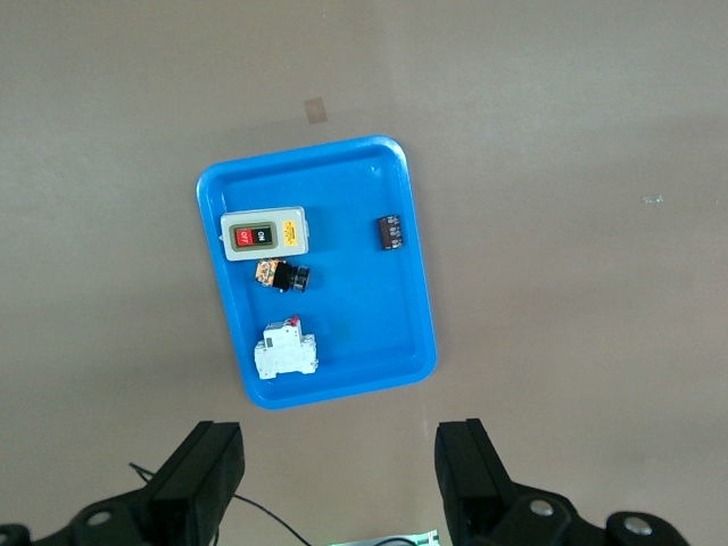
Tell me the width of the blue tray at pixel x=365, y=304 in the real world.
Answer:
My estimate is 26.2 centimeters.
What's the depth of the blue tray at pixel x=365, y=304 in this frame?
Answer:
Its depth is about 61.4 centimeters.
